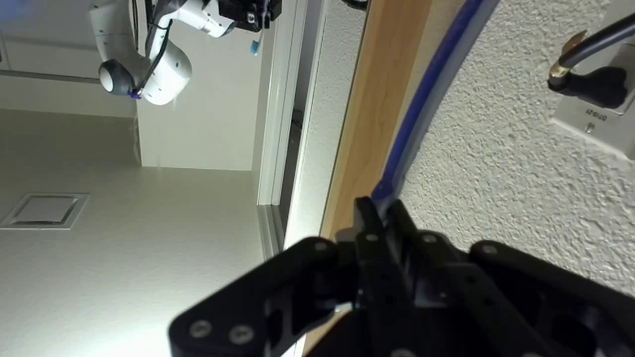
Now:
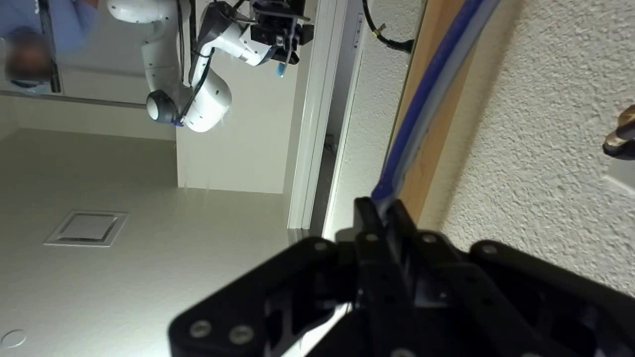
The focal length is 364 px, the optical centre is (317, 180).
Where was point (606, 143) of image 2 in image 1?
[550, 75]
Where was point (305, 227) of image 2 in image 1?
[275, 203]
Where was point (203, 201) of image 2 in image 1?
[169, 180]
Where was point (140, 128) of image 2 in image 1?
[97, 105]
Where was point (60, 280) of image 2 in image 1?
[17, 265]
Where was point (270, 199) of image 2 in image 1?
[238, 177]
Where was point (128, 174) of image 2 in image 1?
[87, 154]
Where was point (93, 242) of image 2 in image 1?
[51, 225]
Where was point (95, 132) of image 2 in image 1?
[48, 110]
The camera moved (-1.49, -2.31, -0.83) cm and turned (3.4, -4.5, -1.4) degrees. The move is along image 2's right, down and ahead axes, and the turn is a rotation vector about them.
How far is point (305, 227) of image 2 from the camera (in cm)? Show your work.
In image 1: (275, 203)
Lens distortion: small
Corrected for the turn = (275, 203) rotated by (-3.4, 4.5, 1.4) degrees = (303, 224)
Disparity in y = 224 - 227 = -3 px, too small to triangulate
Estimated depth ≈ 241.5 cm
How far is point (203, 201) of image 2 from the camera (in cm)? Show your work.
In image 1: (169, 180)
Lens distortion: small
Corrected for the turn = (169, 180) rotated by (-3.4, 4.5, 1.4) degrees = (201, 198)
Disparity in y = 198 - 201 = -3 px, too small to triangulate
Estimated depth ≈ 285.4 cm
